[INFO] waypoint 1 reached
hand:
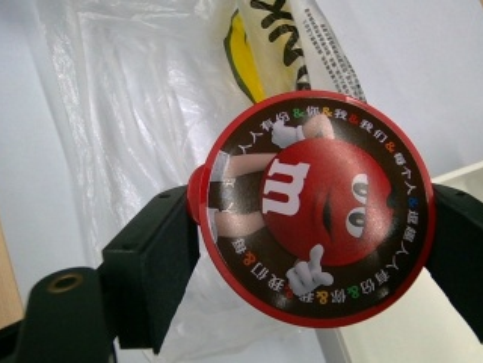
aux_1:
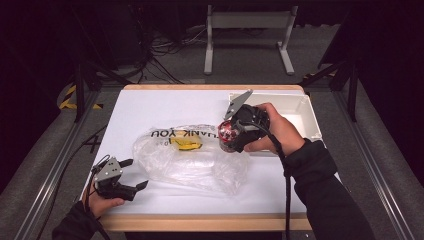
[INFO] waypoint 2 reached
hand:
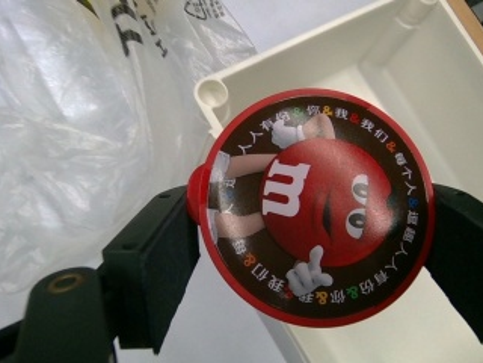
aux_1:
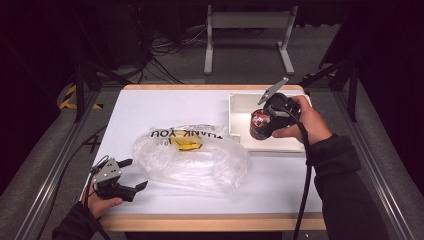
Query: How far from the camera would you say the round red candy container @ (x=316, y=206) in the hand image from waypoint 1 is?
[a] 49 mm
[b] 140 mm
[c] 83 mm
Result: [c]
